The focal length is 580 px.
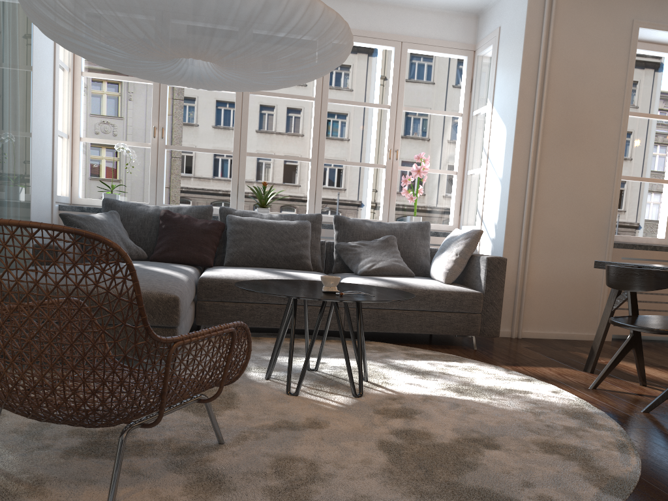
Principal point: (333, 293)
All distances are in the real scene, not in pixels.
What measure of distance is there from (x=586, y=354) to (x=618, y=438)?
77.0 inches

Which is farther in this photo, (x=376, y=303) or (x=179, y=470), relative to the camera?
(x=376, y=303)

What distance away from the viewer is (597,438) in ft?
7.41

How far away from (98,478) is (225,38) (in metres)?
1.68

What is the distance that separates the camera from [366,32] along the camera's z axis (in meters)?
5.09

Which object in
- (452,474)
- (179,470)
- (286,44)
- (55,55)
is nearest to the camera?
(179,470)

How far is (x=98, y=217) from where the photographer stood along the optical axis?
4.03m

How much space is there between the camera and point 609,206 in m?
4.65

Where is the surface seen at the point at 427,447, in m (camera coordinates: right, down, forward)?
(0.33, 0.54, 2.04)

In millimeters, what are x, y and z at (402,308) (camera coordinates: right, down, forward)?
(456, 96, 3859)

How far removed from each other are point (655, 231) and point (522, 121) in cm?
5510

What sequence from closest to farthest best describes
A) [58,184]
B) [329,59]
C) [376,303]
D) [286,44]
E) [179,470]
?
[179,470]
[286,44]
[329,59]
[376,303]
[58,184]

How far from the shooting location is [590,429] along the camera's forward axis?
7.74ft

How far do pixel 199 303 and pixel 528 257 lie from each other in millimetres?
2572

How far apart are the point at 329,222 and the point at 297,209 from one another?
54045 millimetres

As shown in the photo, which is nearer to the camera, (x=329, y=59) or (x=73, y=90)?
(x=329, y=59)

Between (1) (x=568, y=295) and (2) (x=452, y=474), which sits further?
(1) (x=568, y=295)

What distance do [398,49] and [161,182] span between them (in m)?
2.41

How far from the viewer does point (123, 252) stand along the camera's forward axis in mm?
1320

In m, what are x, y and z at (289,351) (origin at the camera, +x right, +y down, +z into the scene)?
(-0.20, 0.26, 2.59)

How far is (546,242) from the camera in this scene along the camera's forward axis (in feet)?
15.1

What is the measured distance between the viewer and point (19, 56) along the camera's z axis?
361 centimetres

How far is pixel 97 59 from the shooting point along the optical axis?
2.68m
